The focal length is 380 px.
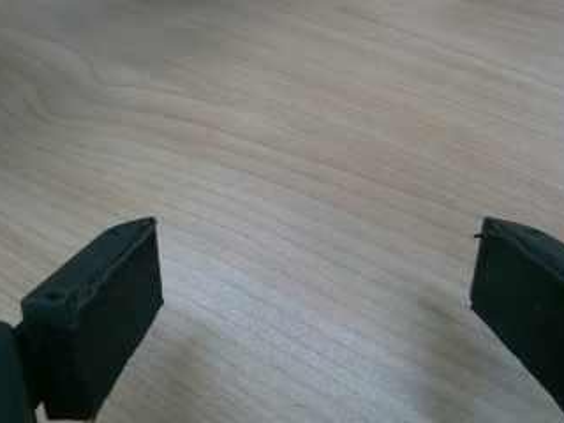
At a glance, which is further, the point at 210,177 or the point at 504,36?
the point at 504,36

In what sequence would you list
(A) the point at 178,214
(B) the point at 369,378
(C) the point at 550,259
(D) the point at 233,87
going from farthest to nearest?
1. (D) the point at 233,87
2. (A) the point at 178,214
3. (B) the point at 369,378
4. (C) the point at 550,259

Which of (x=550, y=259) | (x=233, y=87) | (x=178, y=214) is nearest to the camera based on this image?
(x=550, y=259)

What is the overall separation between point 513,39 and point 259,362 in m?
0.187

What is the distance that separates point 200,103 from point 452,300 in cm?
12.5

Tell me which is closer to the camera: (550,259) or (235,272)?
(550,259)

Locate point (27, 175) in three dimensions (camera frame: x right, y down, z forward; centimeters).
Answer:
(-9.8, -1.4, 14.6)

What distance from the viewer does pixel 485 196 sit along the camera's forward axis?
0.134 m

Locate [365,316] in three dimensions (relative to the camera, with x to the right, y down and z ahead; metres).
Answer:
(0.025, 0.031, 0.113)

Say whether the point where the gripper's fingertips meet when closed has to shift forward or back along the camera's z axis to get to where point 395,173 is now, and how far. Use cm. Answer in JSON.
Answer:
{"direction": "forward", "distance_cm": 2.9}

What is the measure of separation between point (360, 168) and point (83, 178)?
105 mm

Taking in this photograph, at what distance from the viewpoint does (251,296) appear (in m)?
0.117

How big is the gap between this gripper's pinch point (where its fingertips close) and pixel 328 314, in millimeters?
23

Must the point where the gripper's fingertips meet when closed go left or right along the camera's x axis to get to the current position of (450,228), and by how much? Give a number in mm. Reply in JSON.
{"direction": "right", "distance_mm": 47}

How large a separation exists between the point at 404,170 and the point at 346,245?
0.039 m

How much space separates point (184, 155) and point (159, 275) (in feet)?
0.231

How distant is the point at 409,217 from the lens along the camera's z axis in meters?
0.131

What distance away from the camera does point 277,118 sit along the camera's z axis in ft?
0.520

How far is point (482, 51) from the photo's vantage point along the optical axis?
0.178 m

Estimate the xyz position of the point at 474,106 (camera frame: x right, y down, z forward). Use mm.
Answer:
(81, -44, 159)

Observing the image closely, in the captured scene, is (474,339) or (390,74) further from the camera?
(390,74)

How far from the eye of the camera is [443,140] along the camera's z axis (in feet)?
0.489

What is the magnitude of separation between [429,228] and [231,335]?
0.073 metres

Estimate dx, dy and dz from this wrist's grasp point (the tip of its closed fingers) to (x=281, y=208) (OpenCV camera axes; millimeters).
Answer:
(-9, -9, 22)

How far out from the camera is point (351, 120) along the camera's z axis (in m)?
0.157

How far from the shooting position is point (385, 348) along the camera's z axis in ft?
0.353

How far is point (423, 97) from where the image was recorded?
0.533 feet
